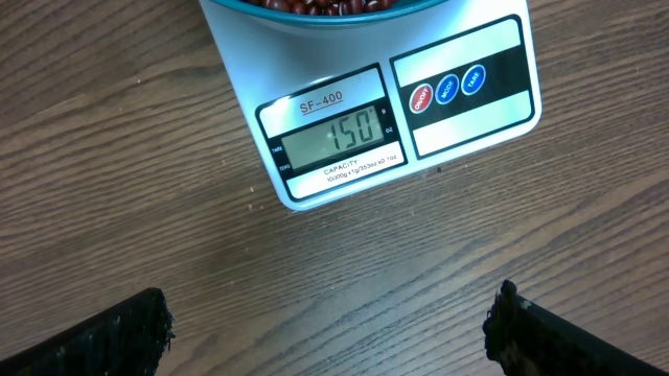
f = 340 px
**Question:** From the camera, how far is the display at pixel x=335, y=134 (cm)? Answer in JSON.
**Answer:** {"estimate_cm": 18.1}

**Question:** How much do I need to move up or down, in my own frame, to center the gripper on the display at pixel x=335, y=134 (cm)? Answer in JSON. Count down as positive.
**Answer:** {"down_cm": -1.9}

